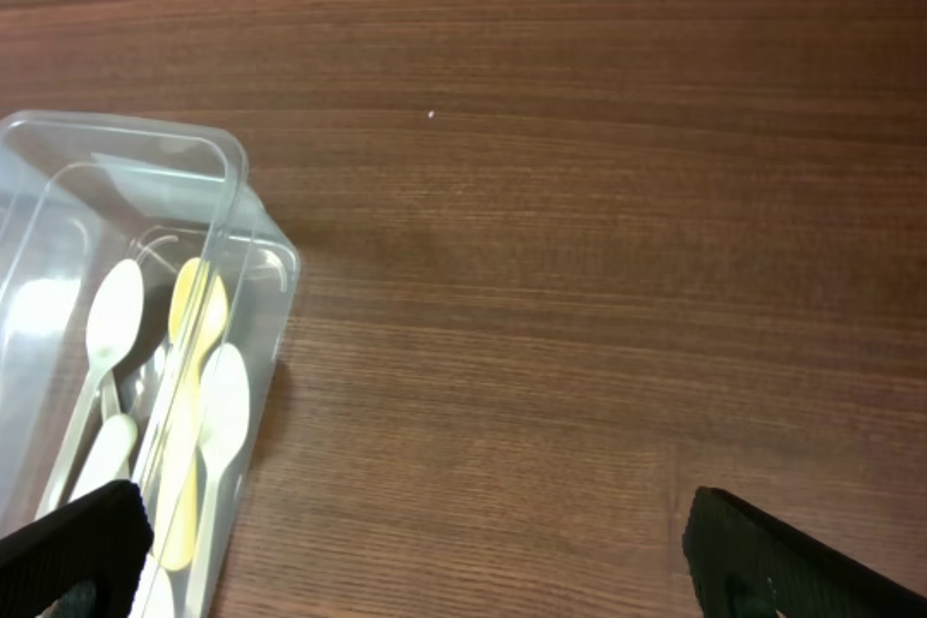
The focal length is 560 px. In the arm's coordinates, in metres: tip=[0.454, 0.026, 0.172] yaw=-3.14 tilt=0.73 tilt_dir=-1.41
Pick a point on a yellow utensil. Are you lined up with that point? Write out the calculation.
Yellow utensil: at (174, 526)
Spot straight below the gripper: (467, 488)
Offset right in the picture ≈ -0.145 m
Offset up in the picture ≈ -0.020 m
Picture right, in the arm's axes = (cos(yaw), sin(yaw)) = (cos(-3.14), sin(-3.14)) = (-1.000, -0.002)
Picture up, in the arm's axes = (-sin(yaw), cos(yaw)) = (0.002, -1.000)
Move = offset right · picture right + offset up · picture up = -0.145 · (-1.000, -0.002) + (-0.020) · (0.002, -1.000) = (0.145, 0.020) m
New position = tip + move = (0.454, 0.026) + (0.145, 0.020) = (0.599, 0.046) m
Distance to move = √(0.145² + 0.020²) = 0.146 m
Lined up (within 0.02 m)? 0.146 ≥ 0.02, so no
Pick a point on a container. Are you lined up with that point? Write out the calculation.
Container: at (71, 191)
Spot straight below the gripper: (467, 488)
Offset right in the picture ≈ -0.204 m
Offset up in the picture ≈ 0.146 m
Picture right, in the arm's axes = (cos(yaw), sin(yaw)) = (cos(-3.14), sin(-3.14)) = (-1.000, -0.002)
Picture up, in the arm's axes = (-sin(yaw), cos(yaw)) = (0.002, -1.000)
Move = offset right · picture right + offset up · picture up = -0.204 · (-1.000, -0.002) + 0.146 · (0.002, -1.000) = (0.204, -0.146) m
New position = tip + move = (0.454, 0.026) + (0.204, -0.146) = (0.658, -0.120) m
Distance to move = √(0.204² + (-0.146)²) = 0.251 m
Lined up (within 0.02 m)? 0.251 ≥ 0.02, so no
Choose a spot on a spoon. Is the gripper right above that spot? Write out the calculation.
Spoon: at (117, 302)
Spot straight below the gripper: (467, 488)
Offset right in the picture ≈ -0.188 m
Offset up in the picture ≈ 0.093 m
Picture right, in the arm's axes = (cos(yaw), sin(yaw)) = (cos(-3.14), sin(-3.14)) = (-1.000, -0.002)
Picture up, in the arm's axes = (-sin(yaw), cos(yaw)) = (0.002, -1.000)
Move = offset right · picture right + offset up · picture up = -0.188 · (-1.000, -0.002) + 0.093 · (0.002, -1.000) = (0.188, -0.093) m
New position = tip + move = (0.454, 0.026) + (0.188, -0.093) = (0.642, -0.067) m
Distance to move = √(0.188² + (-0.093)²) = 0.210 m
Lined up (within 0.02 m)? 0.210 ≥ 0.02, so no
